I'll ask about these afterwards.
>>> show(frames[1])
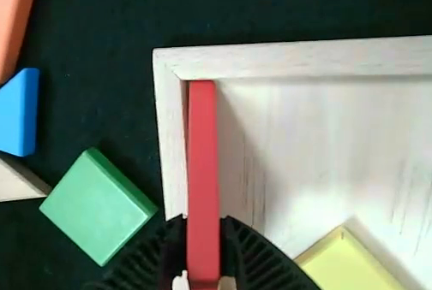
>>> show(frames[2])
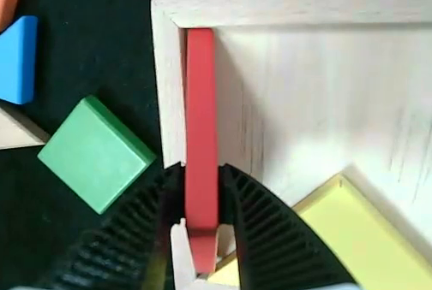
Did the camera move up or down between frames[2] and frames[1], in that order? up
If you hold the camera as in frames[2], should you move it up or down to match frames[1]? up
